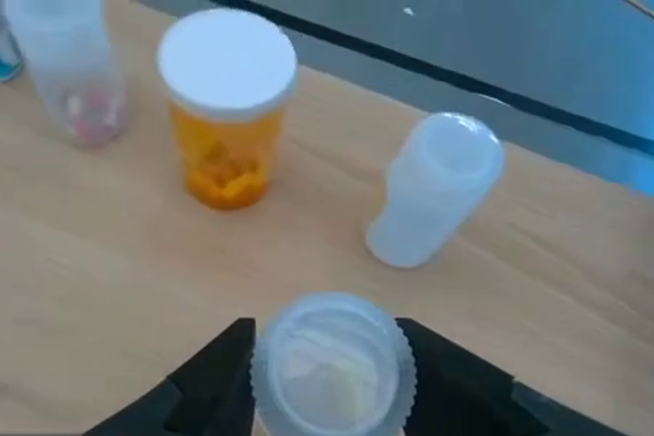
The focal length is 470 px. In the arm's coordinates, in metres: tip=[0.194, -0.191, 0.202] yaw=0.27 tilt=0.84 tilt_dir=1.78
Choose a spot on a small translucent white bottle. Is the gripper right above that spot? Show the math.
Small translucent white bottle: at (445, 169)
Spot straight below the gripper: (324, 338)
Error right in the picture ≈ 0.045 m
Error up in the picture ≈ 0.063 m
Picture right, in the arm's axes = (cos(yaw), sin(yaw)) = (cos(0.27), sin(0.27)) = (0.964, 0.267)
Picture up, in the arm's axes = (-sin(yaw), cos(yaw)) = (-0.267, 0.964)
Move = error right × picture right + error up × picture up = 0.045 × (0.964, 0.267) + 0.063 × (-0.267, 0.964) = (0.027, 0.073) m
Goal = tip + move = (0.194, -0.191) + (0.027, 0.073) = (0.221, -0.118) m
Distance to move = √(0.027² + 0.073²) = 0.078 m
Lined up (within 0.02 m)? 0.078 ≥ 0.02, so no
